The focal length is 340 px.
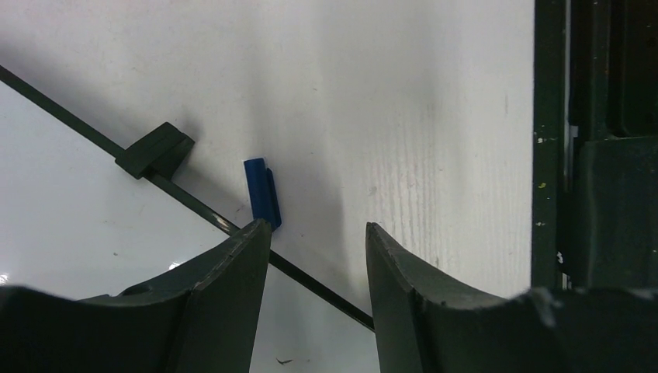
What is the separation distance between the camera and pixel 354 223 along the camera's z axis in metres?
0.191

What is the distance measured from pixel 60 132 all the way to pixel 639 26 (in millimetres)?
319

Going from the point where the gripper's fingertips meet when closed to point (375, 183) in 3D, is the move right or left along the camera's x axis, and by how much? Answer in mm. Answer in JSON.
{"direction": "right", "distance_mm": 32}

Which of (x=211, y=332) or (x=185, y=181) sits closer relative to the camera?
(x=211, y=332)

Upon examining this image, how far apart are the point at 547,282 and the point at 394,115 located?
0.458 feet

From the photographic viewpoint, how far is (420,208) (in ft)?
0.629

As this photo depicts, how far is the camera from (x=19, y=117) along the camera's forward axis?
0.177m

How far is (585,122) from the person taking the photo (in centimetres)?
19.3

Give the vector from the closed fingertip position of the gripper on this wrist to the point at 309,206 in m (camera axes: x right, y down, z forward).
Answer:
(-0.005, -0.008, 0.039)

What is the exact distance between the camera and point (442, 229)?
194mm

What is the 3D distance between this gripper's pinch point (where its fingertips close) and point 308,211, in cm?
4.0

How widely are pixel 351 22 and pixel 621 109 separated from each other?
0.160 metres

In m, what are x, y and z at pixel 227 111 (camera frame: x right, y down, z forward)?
(-0.054, -0.043, 0.181)

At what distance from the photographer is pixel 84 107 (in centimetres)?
17.8

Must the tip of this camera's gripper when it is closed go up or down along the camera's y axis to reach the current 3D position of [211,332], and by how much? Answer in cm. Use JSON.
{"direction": "down", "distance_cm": 1.7}

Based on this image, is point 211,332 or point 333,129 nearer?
point 211,332

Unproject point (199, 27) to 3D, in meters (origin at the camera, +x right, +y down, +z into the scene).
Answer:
(-0.067, -0.086, 0.176)

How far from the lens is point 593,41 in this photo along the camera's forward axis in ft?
0.608

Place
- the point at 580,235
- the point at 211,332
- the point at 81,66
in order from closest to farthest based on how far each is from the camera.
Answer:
the point at 211,332 < the point at 81,66 < the point at 580,235

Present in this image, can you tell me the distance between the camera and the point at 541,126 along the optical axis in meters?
0.194

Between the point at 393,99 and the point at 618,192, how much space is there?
145 mm

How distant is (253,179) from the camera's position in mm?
181

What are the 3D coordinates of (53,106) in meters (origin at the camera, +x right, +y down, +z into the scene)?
(-0.143, -0.044, 0.174)

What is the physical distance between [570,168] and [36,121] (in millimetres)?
304

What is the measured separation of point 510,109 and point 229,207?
16.8 centimetres

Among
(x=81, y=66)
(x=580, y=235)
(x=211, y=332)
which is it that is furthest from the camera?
(x=580, y=235)

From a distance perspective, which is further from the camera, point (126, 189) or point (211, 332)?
point (126, 189)
